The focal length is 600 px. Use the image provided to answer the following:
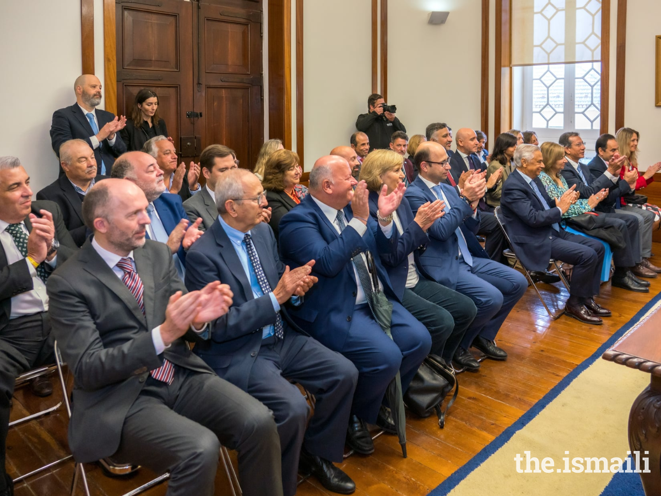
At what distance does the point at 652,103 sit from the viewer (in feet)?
24.6

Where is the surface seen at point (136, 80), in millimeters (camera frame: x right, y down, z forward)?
(-1881, -1624, 5812)

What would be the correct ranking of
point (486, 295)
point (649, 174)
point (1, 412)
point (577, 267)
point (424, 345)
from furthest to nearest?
1. point (649, 174)
2. point (577, 267)
3. point (486, 295)
4. point (424, 345)
5. point (1, 412)

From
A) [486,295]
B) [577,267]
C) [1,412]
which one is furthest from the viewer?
[577,267]

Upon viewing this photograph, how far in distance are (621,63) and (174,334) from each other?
7.60 metres

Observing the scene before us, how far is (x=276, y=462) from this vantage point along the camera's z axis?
219cm

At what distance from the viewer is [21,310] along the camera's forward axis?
2.68 m

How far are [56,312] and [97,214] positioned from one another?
14.4 inches

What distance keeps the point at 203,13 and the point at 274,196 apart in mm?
3423

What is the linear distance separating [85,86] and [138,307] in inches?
138

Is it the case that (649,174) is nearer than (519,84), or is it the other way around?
(649,174)

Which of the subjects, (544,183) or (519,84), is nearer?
(544,183)

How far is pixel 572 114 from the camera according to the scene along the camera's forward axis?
8.55 m

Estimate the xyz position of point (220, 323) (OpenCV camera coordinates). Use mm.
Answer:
(-435, 296, 2359)

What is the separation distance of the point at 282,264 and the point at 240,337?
1.52 feet

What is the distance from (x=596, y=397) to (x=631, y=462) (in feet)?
2.16

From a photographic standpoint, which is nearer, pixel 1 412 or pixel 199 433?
pixel 199 433

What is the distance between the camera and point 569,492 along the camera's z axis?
252cm

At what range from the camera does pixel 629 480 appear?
258 cm

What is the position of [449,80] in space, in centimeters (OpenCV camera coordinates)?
(173, -245, 875)

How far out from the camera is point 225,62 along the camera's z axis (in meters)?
6.57

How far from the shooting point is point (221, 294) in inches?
81.1

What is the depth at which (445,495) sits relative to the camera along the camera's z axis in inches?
98.2
